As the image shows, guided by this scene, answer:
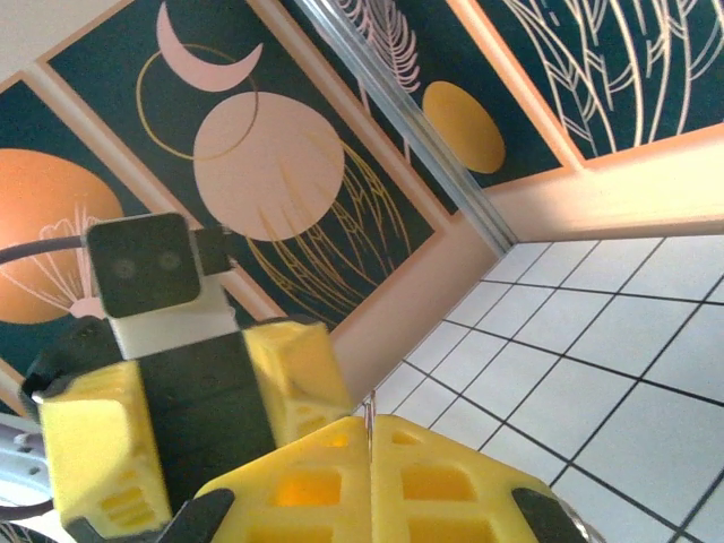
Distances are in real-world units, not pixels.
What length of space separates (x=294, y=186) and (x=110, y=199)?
0.958 ft

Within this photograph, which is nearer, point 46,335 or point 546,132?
point 546,132

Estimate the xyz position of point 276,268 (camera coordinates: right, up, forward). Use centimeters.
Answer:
(-14.7, 1.3, 77.2)

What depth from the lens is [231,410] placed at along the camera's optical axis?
0.188 m

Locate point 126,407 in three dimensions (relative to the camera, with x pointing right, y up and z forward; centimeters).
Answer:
(-5.9, -3.3, 11.0)

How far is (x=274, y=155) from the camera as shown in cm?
76.5

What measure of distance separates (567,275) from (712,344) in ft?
0.813

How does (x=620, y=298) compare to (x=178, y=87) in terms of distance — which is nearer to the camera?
(x=620, y=298)

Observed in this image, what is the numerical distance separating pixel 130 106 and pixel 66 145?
0.369ft

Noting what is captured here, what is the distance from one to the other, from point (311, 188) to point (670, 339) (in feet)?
1.868

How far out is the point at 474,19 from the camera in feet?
1.817

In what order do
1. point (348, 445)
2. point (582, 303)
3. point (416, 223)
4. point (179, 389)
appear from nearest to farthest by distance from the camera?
point (348, 445)
point (179, 389)
point (582, 303)
point (416, 223)

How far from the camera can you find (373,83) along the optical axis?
0.783 meters

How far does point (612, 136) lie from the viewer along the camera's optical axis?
1.714ft

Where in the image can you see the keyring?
(367,414)

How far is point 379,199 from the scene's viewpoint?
0.816m

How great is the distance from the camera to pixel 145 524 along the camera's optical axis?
0.132m

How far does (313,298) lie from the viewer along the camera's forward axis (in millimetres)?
790
